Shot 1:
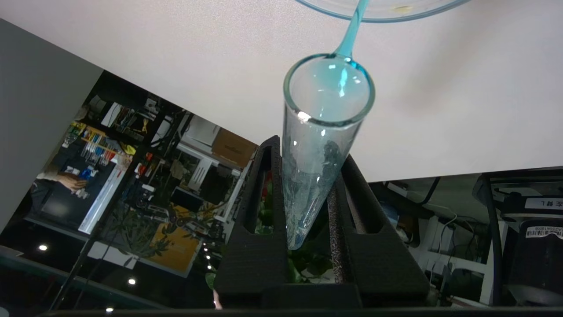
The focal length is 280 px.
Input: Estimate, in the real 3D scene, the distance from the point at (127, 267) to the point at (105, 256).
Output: 0.25 metres.
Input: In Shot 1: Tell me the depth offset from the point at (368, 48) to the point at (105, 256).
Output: 2.78 metres.
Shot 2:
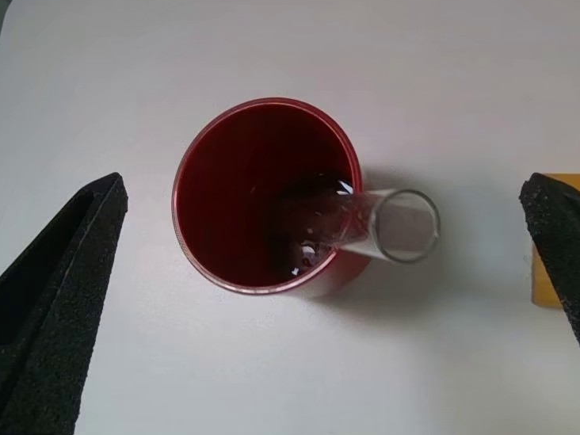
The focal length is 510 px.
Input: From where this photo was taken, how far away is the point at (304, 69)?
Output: 0.32 metres.
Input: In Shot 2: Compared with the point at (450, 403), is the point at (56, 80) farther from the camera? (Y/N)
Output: Y.
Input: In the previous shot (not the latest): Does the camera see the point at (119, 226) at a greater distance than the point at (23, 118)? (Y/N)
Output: Y.
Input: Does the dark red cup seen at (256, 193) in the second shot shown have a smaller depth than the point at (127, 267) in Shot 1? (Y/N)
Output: Y.
